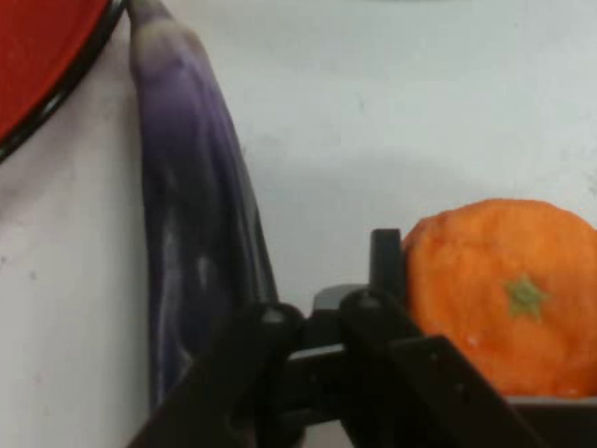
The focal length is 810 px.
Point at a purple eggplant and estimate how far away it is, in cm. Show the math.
Pixel: (208, 258)
Endpoints: (143, 195), (250, 189)
Span in the image = √((250 - 143)² + (195 - 189)²) = 107 px
Actual span ≈ 3.0 cm
Distance = focal length · actual span / span in the image = 810 · 3.0 / 107 = 22.7 cm
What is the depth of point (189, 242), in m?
0.221
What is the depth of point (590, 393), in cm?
14.6
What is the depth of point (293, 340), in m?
0.129
